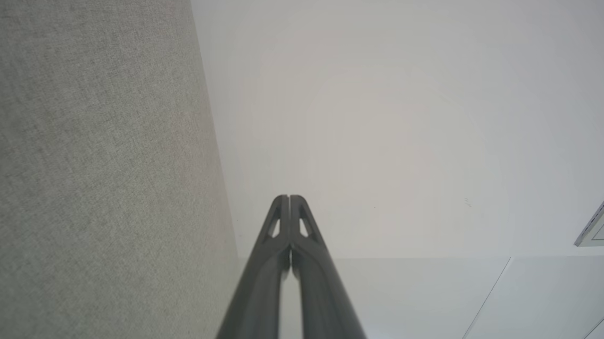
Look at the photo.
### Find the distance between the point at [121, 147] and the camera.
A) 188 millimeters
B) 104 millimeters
A)

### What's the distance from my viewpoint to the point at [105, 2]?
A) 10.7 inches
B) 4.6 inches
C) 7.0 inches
C)

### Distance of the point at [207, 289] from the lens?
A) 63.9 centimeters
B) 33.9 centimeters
B)

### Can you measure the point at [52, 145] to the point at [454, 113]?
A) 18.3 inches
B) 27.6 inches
B)

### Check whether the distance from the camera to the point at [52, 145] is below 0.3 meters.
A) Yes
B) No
A)

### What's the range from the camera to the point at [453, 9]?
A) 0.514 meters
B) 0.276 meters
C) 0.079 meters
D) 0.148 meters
A)

